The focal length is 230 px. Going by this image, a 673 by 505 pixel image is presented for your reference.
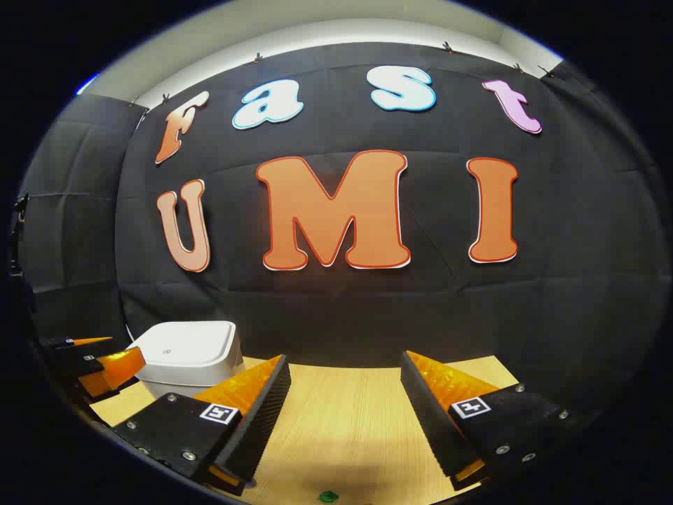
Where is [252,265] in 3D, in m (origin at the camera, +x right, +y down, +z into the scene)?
(-0.236, 0.040, 0.606)

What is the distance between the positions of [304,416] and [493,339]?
61.9cm

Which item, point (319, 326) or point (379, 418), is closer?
point (379, 418)

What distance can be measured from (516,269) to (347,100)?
2.345 feet

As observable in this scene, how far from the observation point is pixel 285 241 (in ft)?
1.866

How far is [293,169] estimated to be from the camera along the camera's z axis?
532mm

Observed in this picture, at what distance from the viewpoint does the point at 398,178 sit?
0.508 m

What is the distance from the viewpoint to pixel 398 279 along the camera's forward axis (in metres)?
0.556

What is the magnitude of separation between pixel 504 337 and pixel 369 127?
0.821m

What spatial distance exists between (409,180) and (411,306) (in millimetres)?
368

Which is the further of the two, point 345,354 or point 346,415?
point 345,354

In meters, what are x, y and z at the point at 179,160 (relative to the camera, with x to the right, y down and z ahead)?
(-0.534, -0.362, 0.577)

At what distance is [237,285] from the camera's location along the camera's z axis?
0.621 m

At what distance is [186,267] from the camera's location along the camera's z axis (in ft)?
2.076

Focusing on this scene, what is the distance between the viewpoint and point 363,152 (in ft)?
1.651

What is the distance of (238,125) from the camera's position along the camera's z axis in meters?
0.530
